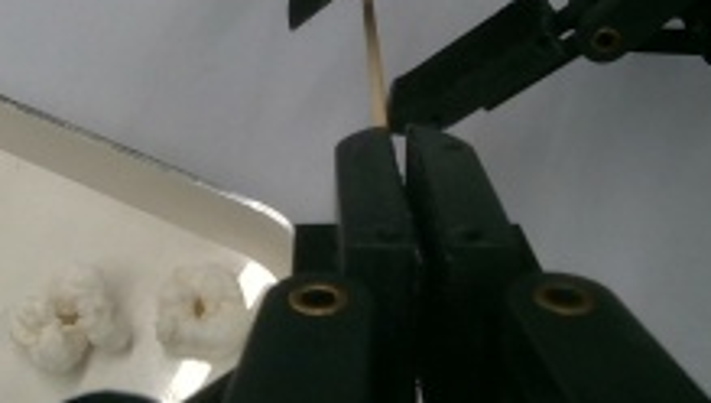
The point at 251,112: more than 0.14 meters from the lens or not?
yes
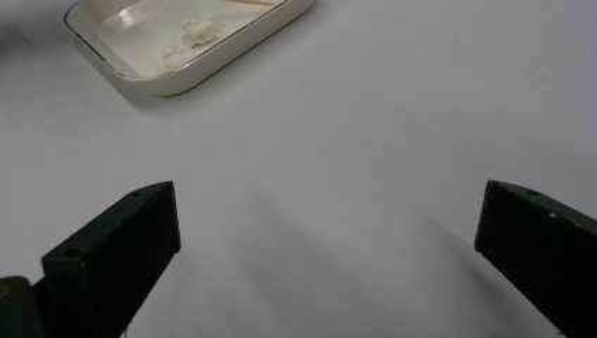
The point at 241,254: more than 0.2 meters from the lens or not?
no
